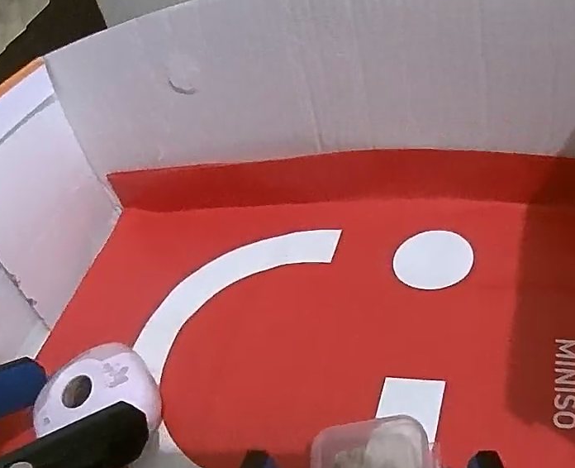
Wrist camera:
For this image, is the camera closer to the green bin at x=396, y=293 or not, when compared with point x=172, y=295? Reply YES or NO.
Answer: I can't spot any green bin.
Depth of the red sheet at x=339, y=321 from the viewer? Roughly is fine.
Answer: approx. 19 centimeters
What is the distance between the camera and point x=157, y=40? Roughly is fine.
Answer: approx. 22 centimeters
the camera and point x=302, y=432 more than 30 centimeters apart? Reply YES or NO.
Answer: NO
